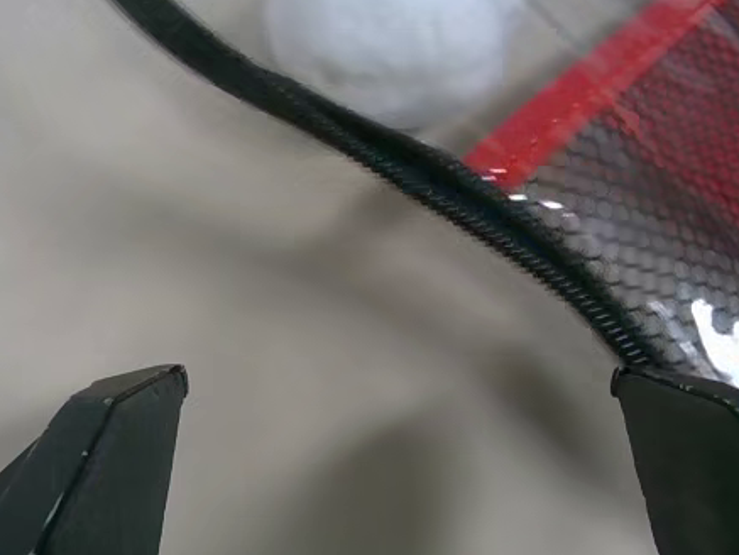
Input: With point x=146, y=403 as zero, what's the depth of point x=633, y=49, in centimetres?
Output: 7.9 cm.
Input: Point x=655, y=398 and point x=75, y=528: which of them is farther from the lens?
Output: Point x=655, y=398.
Input: Quick sanity check: point x=298, y=493 more than 20 cm out from the camera? Return a boolean.
Output: False
Input: In this picture, how far from the camera is point x=82, y=396, in centimetres?
Output: 7.7 cm.
Input: How far does point x=428, y=532 lie from the point of view of this shot, in centimetres?
Output: 12.0 cm.
Input: Judging from the image, how far is point x=655, y=398 from point x=633, y=49, in centimetres?
Output: 10.1 cm.
